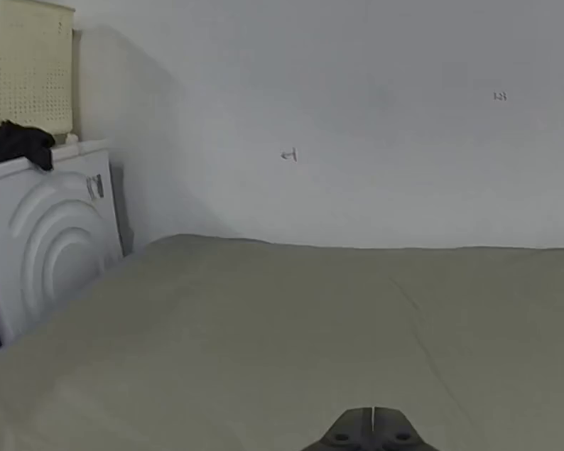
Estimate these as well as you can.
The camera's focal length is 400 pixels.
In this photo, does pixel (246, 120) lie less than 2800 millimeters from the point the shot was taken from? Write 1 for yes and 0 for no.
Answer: 1
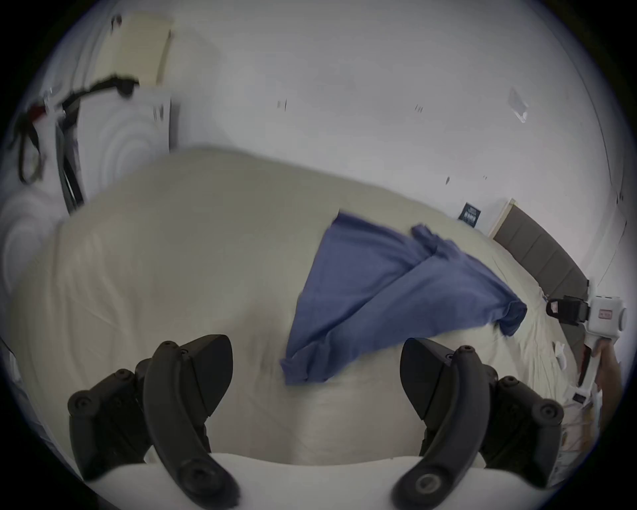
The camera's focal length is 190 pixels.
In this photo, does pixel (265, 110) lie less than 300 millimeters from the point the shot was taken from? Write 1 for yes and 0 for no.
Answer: 0
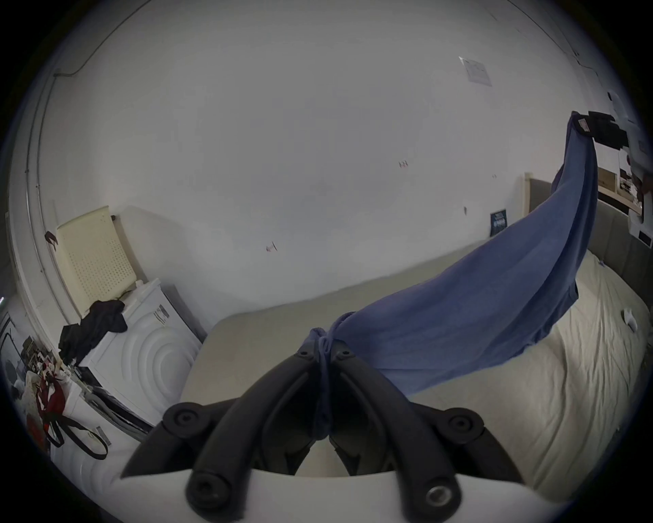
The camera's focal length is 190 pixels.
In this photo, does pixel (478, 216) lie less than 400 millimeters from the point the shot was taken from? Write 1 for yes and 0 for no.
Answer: 0
